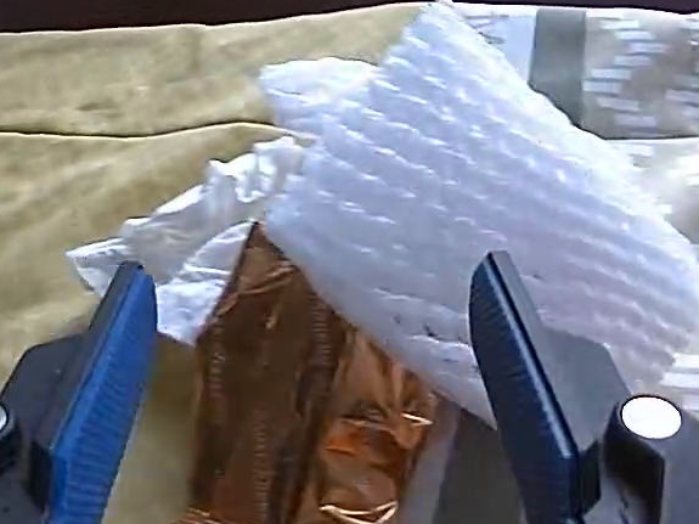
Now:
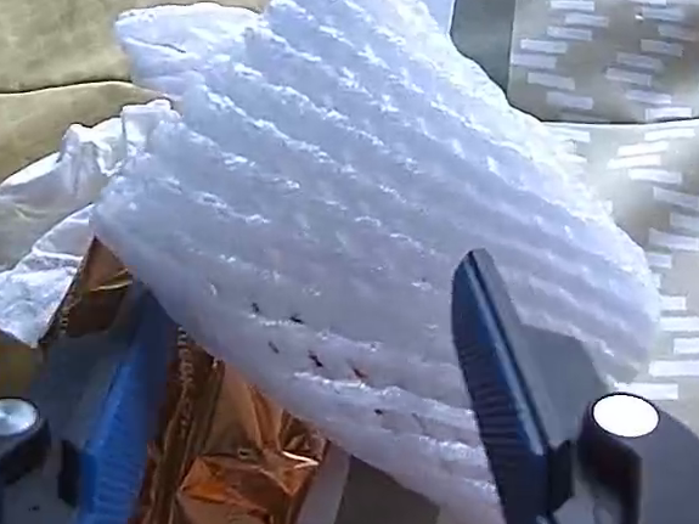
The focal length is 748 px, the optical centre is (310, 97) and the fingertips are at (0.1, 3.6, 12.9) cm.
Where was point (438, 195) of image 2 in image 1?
[518, 200]
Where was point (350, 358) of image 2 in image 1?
[454, 326]
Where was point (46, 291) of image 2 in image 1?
[199, 299]
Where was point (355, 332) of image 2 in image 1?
[457, 306]
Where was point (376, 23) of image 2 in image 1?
[465, 71]
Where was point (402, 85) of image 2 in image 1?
[488, 117]
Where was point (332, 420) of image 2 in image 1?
[442, 374]
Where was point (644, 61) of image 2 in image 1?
[698, 81]
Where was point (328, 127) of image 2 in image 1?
[434, 151]
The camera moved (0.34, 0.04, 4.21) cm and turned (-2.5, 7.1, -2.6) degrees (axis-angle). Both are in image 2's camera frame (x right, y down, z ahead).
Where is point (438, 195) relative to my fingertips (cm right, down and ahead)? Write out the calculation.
In image 1: (518, 200)
Lens distortion: too large to triangulate
Depth ~ 12.0 cm
Right of the camera = (x - centre x) * depth / focal length = (438 - 310) * 12.0 / 748 = 2.1 cm
Down from the camera = (y - centre y) * depth / focal length = (195 - 97) * 12.0 / 748 = 1.6 cm
Offset = (right, down, depth) - fingertips = (2.1, 1.6, 12.0) - (0.1, 3.6, 12.9) = (2.0, -2.0, -0.9) cm
Between the fingers? no
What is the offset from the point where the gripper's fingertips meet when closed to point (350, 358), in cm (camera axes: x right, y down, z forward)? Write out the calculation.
In image 1: (454, 326)
Lens distortion: small
With the camera's turn undone = (454, 326) rotated by (2.5, -7.1, 2.6) degrees = (349, 292)
Disparity in y = 292 - 358 = -66 px
Pixels from centre = 292 - 97 = 195 px
Depth = (focal length * move down - pixels from centre * move ahead) / disparity = (748 * 0.04 - 195 * 4.21) / (-66) = (29.92 - 820.95) / (-66) = -791.03 / (-66) = 12.0 cm
Right of the camera ~ 0.7 cm
Down from the camera ~ 4.4 cm
Offset = (right, down, depth) - fingertips = (0.7, 4.4, 12.0) - (0.1, 3.6, 12.9) = (0.6, 0.8, -0.9) cm
Between the fingers? yes
